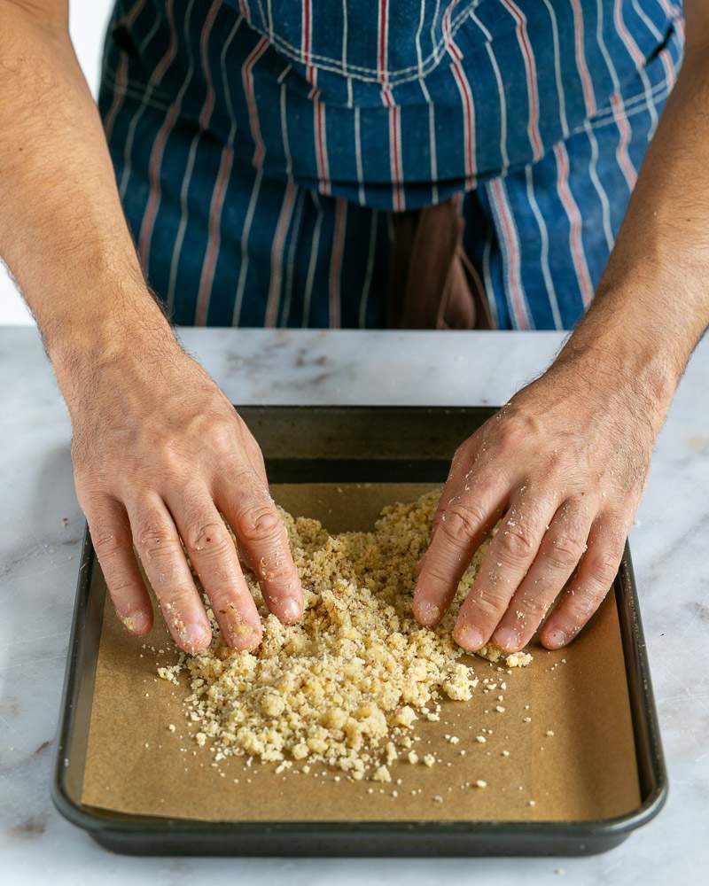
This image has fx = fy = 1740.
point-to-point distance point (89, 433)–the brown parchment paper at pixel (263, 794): 8.8 inches
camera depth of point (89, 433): 37.7 inches
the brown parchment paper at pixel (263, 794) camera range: 34.4 inches
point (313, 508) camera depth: 42.3 inches
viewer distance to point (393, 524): 41.1 inches
